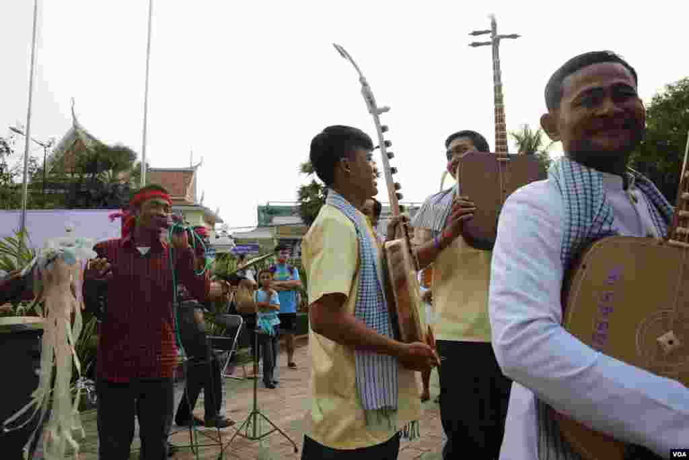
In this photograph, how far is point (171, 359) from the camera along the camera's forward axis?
2.79 meters

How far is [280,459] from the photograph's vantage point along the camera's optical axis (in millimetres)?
4117

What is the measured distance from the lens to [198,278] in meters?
3.14

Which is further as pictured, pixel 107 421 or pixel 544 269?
pixel 107 421

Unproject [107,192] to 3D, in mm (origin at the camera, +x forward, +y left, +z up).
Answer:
(22094, 10698, 1700)

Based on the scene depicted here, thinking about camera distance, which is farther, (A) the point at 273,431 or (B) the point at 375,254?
(A) the point at 273,431

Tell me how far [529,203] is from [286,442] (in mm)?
4193

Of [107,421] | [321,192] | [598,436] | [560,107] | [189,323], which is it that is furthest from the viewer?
[321,192]

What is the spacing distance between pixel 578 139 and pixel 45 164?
24898 millimetres

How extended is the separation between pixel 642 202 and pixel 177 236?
8.54 feet

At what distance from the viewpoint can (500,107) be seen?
2295 mm

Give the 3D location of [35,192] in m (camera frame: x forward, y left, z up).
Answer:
(23.69, 14.92, 1.79)

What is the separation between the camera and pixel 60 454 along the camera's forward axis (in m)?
2.40

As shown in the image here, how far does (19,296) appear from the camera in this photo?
7.55 ft

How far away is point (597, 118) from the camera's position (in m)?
1.10

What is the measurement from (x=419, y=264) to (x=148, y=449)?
181 centimetres

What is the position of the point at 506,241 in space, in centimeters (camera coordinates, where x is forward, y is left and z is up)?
(102, -34, -2)

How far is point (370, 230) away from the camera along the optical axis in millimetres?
1979

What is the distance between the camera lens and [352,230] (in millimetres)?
1806

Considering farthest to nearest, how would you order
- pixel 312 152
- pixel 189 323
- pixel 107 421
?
pixel 189 323, pixel 107 421, pixel 312 152

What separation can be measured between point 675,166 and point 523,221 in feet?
67.6

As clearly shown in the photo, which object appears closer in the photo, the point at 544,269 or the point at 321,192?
the point at 544,269

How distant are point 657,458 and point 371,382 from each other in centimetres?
91
